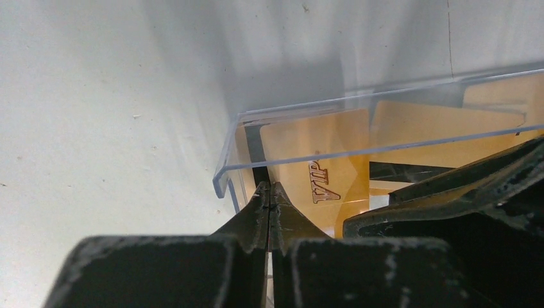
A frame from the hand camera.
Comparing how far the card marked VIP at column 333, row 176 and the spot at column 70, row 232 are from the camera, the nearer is the card marked VIP at column 333, row 176.
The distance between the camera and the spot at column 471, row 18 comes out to 136 mm.
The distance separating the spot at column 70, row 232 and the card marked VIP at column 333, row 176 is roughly 179 mm.
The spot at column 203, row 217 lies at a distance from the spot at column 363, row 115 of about 120 mm.
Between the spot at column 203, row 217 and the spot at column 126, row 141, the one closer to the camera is the spot at column 126, row 141.
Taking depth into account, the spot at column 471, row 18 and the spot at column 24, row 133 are 244 mm apart.
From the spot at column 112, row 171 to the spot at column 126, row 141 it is 23 mm.
